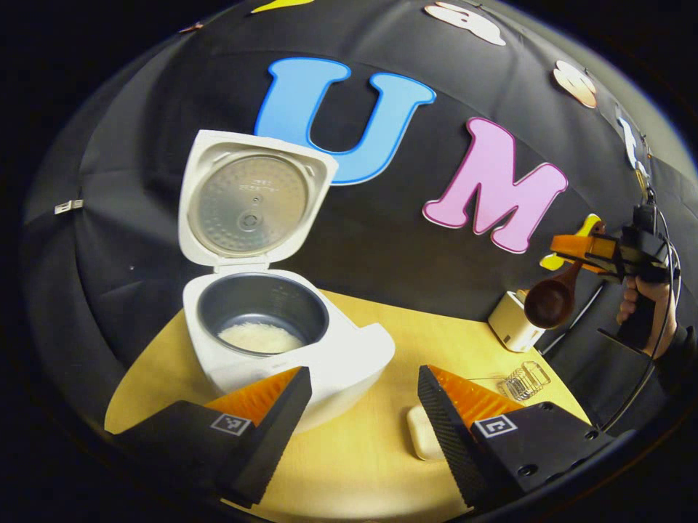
The 3D distance between the spot at pixel column 217, row 115 and the open rice cooker seen at column 265, row 327 comes to 20.0 inches.
Looking through the camera, the open rice cooker seen at column 265, row 327 is about 16.5 inches away.
The image puts the spot at pixel column 272, row 281 at a depth of 16.4 inches.
The camera is separated from the spot at pixel column 354, row 237 by 21.0 inches.
Along the camera's viewing axis, the spot at pixel column 217, row 115 is 13.2 inches out.
